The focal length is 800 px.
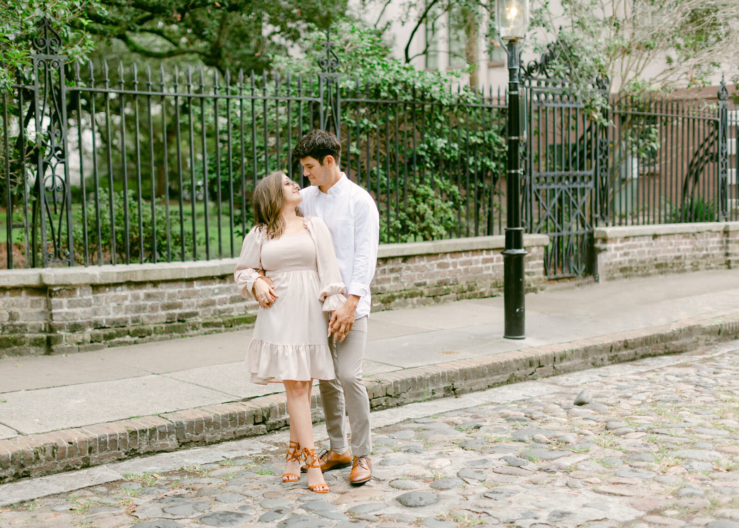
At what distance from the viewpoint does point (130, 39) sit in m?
14.8

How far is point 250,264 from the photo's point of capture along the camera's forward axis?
4125mm

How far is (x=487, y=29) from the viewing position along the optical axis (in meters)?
16.2

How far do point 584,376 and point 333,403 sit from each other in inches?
129

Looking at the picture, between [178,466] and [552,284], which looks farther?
[552,284]

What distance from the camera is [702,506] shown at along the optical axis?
12.1 feet

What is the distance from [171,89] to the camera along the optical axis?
22016mm

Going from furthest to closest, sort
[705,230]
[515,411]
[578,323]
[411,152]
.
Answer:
[705,230] > [411,152] > [578,323] > [515,411]

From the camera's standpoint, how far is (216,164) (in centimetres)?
928

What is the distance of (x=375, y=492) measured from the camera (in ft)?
13.2

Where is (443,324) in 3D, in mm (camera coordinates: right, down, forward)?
(771, 634, 8305)

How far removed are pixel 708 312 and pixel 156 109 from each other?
1862 cm

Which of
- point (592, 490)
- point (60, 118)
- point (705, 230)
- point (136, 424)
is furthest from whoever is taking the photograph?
point (705, 230)

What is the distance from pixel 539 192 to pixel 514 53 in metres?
3.65

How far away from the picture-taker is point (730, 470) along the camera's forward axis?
420 centimetres

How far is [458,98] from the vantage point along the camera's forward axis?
10.1m

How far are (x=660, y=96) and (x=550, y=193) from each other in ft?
16.2

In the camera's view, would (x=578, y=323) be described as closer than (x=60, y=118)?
No

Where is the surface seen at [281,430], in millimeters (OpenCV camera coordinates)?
(-585, 1115, 5336)

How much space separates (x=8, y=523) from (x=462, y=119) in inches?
308

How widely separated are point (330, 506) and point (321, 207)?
1514 mm

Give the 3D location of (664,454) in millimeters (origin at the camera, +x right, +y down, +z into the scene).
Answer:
(1664, 1077, 4504)

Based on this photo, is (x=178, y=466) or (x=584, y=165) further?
(x=584, y=165)
